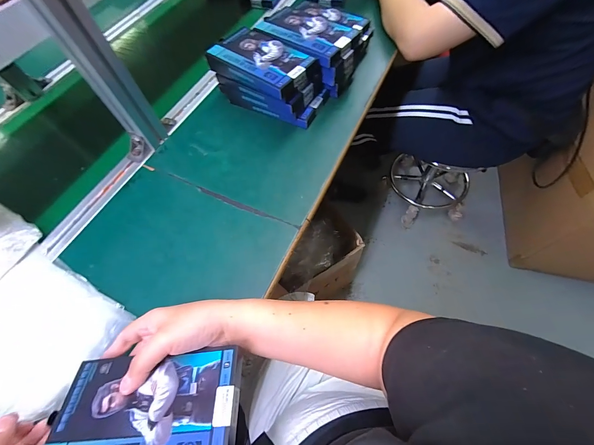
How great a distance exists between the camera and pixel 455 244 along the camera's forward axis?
111.0 cm

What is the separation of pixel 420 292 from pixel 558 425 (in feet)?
3.346

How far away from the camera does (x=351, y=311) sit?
0.933ft

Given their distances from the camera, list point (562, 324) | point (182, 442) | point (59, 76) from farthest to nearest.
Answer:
point (562, 324) > point (59, 76) > point (182, 442)

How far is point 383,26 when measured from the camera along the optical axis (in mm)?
598

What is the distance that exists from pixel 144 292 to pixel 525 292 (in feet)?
3.928

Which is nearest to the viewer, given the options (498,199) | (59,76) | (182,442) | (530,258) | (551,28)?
(182,442)

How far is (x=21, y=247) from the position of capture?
0.372 m

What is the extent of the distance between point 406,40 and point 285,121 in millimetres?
305

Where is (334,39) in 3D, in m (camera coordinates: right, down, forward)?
(0.061, -0.299, 0.439)

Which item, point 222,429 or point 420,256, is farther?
point 420,256

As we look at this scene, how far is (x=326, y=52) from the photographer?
1.396 feet

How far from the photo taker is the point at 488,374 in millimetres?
141

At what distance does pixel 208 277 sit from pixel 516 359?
317mm

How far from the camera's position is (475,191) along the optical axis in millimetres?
1190

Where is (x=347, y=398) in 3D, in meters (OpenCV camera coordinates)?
(0.065, 0.227, 0.346)

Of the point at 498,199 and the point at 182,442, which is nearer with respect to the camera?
the point at 182,442

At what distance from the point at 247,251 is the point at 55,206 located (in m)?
0.325

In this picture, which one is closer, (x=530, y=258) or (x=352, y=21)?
(x=352, y=21)

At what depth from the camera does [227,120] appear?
485 mm

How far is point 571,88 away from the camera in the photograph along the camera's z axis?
1.988 feet

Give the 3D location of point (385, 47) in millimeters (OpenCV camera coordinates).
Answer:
(190, -375, 575)

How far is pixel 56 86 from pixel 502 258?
59.31 inches
